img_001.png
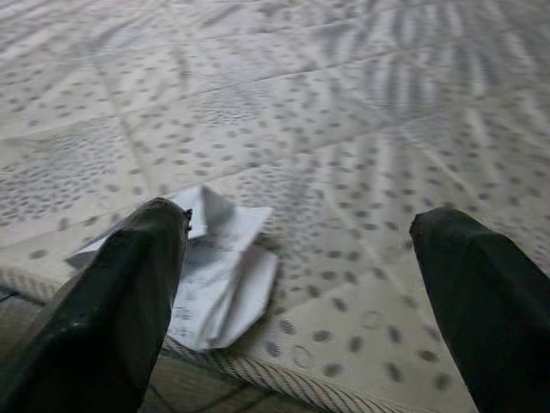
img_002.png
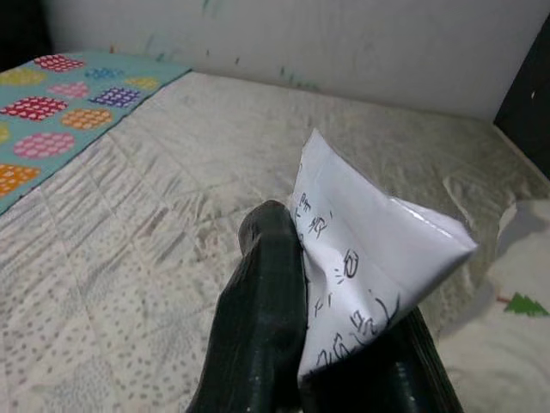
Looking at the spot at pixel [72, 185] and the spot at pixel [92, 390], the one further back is the spot at pixel [72, 185].
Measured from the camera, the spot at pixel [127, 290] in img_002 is 54 cm away.
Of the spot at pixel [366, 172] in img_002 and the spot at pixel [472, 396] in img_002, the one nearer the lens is the spot at pixel [472, 396] in img_002.
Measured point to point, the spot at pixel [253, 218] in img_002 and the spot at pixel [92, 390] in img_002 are 45 cm apart.
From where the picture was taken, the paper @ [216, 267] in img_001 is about 17 cm away.
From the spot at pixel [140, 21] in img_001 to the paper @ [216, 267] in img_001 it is 35 cm.
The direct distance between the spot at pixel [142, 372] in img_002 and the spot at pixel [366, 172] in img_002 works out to 71 cm.
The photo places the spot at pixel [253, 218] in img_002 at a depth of 9 cm.
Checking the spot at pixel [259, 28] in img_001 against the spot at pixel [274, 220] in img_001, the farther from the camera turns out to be the spot at pixel [259, 28] in img_001.
